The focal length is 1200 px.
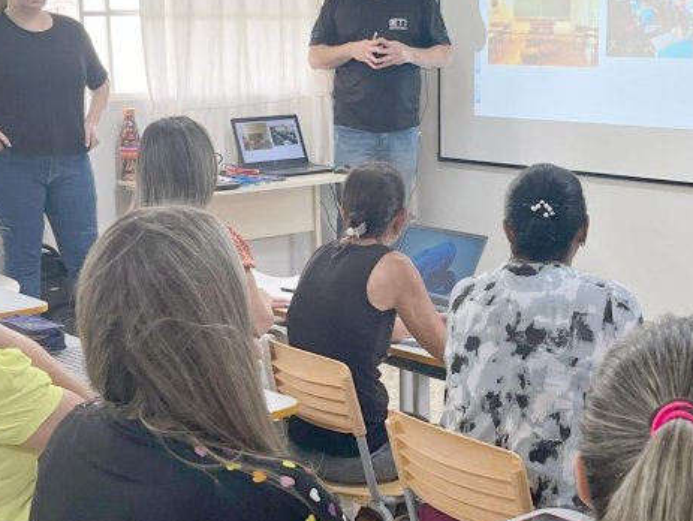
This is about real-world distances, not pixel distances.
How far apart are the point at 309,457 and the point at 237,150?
3192 millimetres

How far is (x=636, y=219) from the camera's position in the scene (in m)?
5.62

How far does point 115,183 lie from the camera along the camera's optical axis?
19.0 ft

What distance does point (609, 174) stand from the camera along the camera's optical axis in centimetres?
569

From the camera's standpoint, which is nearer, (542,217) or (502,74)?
(542,217)

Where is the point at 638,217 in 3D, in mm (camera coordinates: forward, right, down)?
(5609, 1378, -202)

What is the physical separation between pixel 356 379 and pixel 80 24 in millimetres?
2577

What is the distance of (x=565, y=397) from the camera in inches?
92.7

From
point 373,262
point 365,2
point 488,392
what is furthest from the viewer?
point 365,2

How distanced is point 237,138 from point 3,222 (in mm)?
1534

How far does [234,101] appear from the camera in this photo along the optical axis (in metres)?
6.10

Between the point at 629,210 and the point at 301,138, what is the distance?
177 cm

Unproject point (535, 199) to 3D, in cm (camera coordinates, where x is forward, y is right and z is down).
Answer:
(250, 39, -13)

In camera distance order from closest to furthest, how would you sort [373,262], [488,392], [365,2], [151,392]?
[151,392]
[488,392]
[373,262]
[365,2]

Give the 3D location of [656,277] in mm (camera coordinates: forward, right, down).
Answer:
(5577, 1458, 80)

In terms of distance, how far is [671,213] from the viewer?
17.9 ft

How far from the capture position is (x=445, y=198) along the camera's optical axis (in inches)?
261

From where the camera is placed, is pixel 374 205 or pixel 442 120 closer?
pixel 374 205

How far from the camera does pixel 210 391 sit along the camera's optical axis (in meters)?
1.48

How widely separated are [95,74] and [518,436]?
3213 millimetres

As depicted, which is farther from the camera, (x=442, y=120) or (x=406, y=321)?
(x=442, y=120)

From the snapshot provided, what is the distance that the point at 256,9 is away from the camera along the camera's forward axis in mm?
6085

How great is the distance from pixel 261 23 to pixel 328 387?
3567 millimetres
